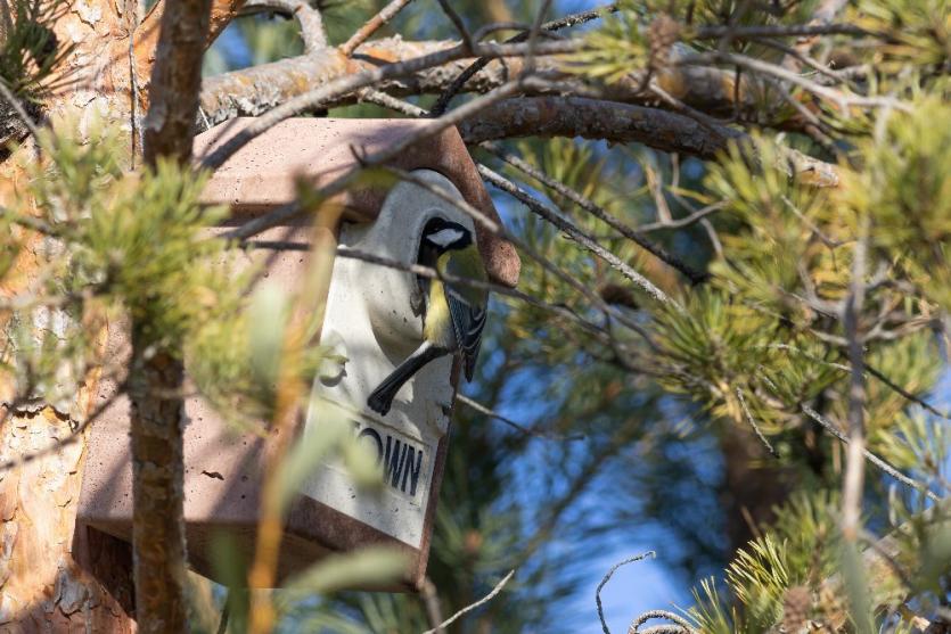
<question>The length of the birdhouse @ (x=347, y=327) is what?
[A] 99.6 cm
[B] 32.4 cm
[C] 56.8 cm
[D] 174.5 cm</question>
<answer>[B]</answer>
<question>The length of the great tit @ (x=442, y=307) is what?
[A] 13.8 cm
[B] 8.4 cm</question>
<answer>[A]</answer>
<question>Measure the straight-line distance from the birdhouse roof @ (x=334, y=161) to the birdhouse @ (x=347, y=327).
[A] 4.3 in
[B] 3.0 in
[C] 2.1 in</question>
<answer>[A]</answer>
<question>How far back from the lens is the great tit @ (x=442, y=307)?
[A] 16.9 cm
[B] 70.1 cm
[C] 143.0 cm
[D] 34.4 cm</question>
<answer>[C]</answer>
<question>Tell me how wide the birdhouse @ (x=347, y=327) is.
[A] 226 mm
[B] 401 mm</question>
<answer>[A]</answer>
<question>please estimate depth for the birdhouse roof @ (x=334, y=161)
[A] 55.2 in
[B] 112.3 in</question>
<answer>[A]</answer>
